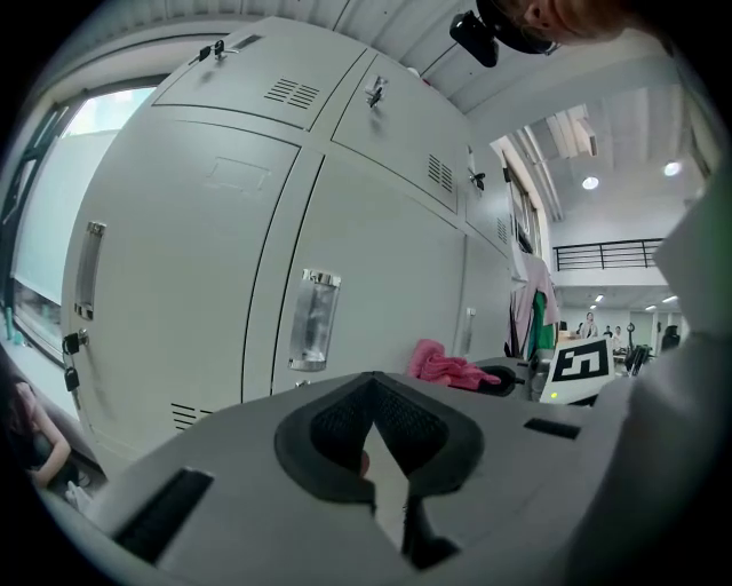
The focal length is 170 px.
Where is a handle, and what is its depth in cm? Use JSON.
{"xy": [315, 319], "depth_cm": 18.0}
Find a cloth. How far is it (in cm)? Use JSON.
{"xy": [446, 366], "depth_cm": 17.8}
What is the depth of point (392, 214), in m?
0.228
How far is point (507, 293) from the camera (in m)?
0.427
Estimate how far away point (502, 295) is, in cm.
40.8
